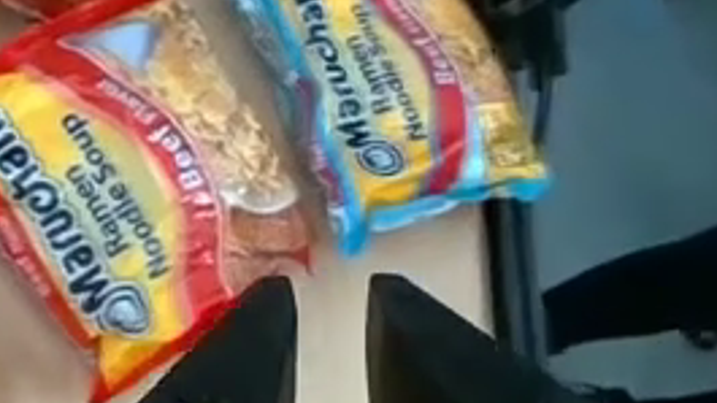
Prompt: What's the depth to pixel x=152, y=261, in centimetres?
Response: The depth is 30.2 centimetres.

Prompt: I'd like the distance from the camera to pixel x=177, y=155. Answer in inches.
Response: Roughly 12.3 inches.

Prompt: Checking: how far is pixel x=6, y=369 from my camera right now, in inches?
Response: Looks like 12.0 inches.

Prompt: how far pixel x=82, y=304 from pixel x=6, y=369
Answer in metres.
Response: They're about 0.041 metres apart.

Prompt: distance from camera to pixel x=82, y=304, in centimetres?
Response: Depth: 29.5 centimetres.

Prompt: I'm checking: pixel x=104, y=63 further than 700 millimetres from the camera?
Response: no

